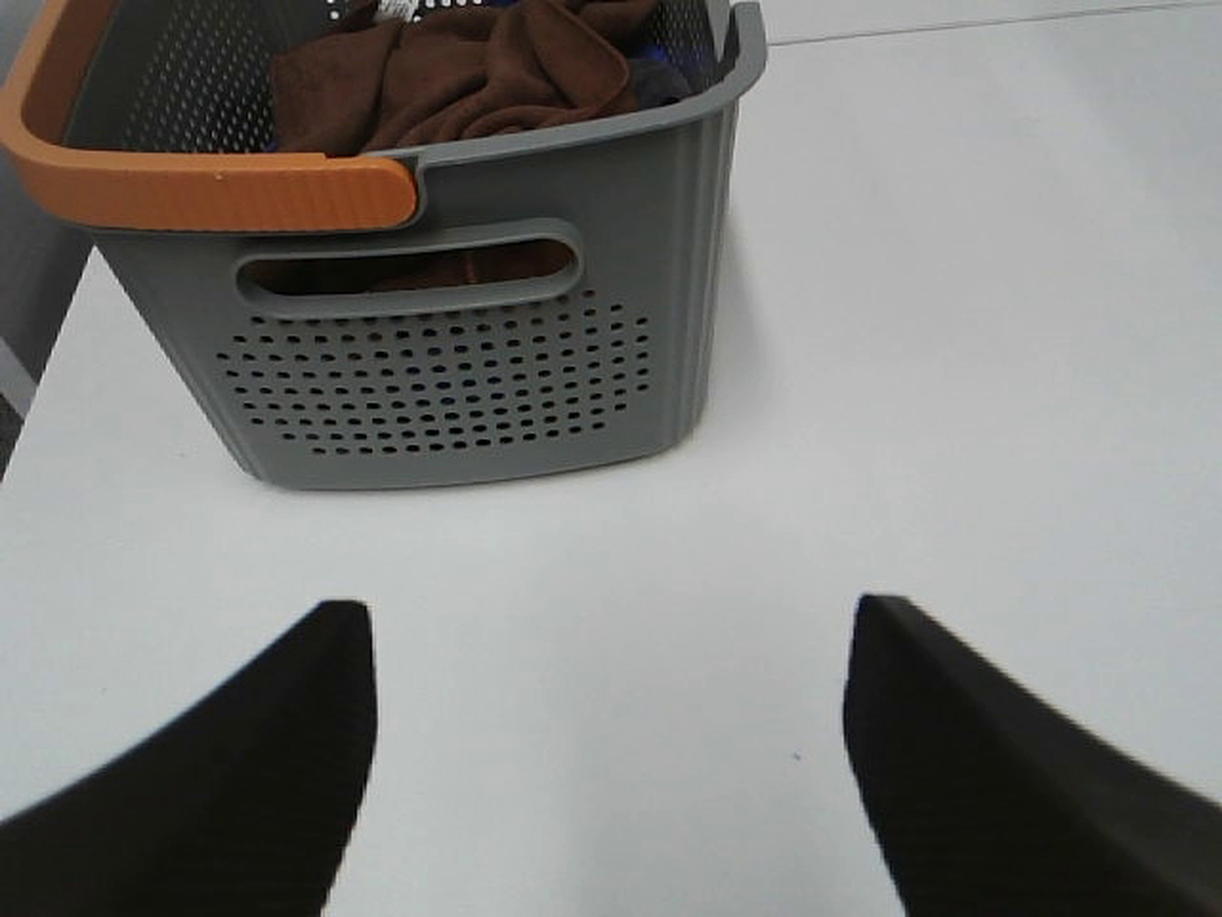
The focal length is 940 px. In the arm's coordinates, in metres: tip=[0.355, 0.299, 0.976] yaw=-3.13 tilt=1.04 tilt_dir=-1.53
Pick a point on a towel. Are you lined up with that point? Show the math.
Towel: at (459, 86)
Spot straight below the gripper: below the image
Error right in the image ≈ -0.078 m
Error up in the image ≈ 0.373 m
Image right, in the arm's axes = (cos(yaw), sin(yaw)) = (cos(-3.13), sin(-3.13)) = (-1.000, -0.012)
Image up, in the arm's axes = (-sin(yaw), cos(yaw)) = (0.012, -1.000)
Move = error right × image right + error up × image up = -0.078 × (-1.000, -0.012) + 0.373 × (0.012, -1.000) = (0.082, -0.372) m
Target = tip + move = (0.355, 0.299) + (0.082, -0.372) = (0.437, -0.073) m
Length of the move = √(0.082² + (-0.372)²) = 0.381 m
Lined up (within 0.02 m)? 0.381 ≥ 0.02, so no
